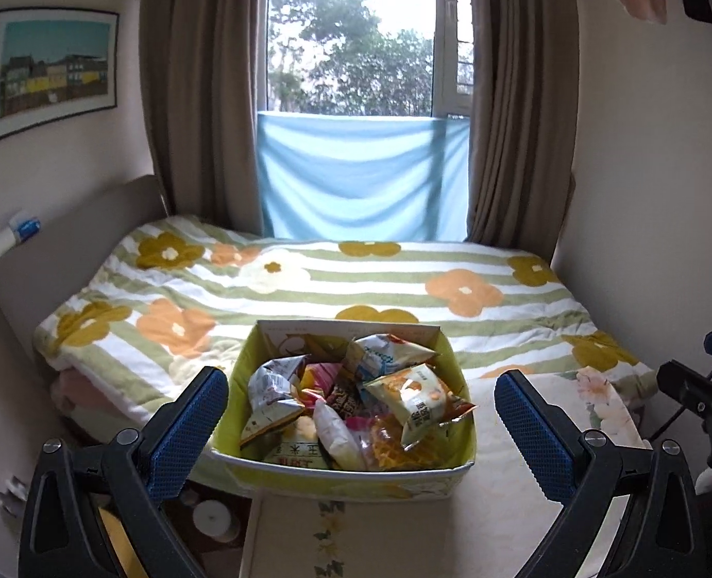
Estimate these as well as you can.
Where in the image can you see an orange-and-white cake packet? (417, 403)
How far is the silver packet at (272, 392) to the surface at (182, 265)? The vector from the silver packet at (272, 392) to the surface at (182, 265) has a length of 100.2 cm.
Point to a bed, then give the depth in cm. (362, 284), 116.0 cm
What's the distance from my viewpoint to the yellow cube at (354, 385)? I'd need a view that shows the yellow cube, and this one doesn't.
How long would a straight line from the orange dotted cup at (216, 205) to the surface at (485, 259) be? I can't see the orange dotted cup here.
